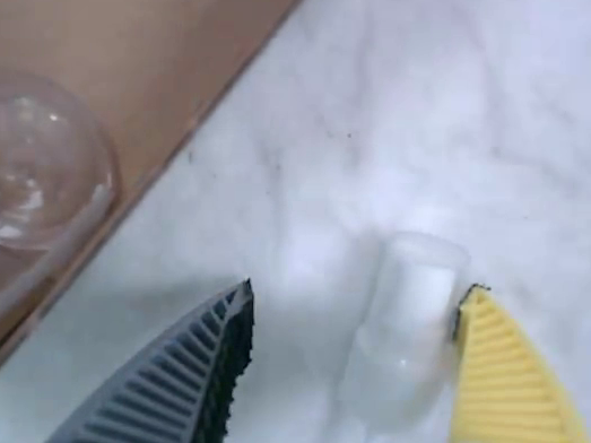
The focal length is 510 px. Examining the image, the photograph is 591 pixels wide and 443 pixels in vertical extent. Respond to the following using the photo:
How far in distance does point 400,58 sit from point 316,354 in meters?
0.08

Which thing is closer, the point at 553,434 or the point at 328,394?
the point at 553,434

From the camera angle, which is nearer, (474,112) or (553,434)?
(553,434)

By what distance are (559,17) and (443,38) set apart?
0.078 ft

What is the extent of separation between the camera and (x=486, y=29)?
10.8cm

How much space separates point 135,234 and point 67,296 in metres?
0.03

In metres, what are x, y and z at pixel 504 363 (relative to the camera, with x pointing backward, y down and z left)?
(-0.099, 0.027, -0.040)

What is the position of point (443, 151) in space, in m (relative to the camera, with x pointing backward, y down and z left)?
(-0.117, -0.016, -0.034)

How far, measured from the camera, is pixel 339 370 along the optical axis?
0.459 feet

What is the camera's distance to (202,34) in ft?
0.35

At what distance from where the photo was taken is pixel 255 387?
144mm

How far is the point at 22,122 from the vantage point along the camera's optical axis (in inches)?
4.56

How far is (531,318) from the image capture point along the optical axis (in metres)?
0.13

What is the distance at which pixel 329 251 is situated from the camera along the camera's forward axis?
0.417ft

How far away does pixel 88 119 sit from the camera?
0.378 feet

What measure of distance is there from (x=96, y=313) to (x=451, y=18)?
0.11 meters

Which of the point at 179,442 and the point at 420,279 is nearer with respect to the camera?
the point at 179,442

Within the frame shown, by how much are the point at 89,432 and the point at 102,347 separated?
0.196 feet

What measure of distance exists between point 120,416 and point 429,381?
0.08 m

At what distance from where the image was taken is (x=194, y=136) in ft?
0.38

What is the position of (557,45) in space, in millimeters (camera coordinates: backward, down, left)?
(-108, -37, -55)
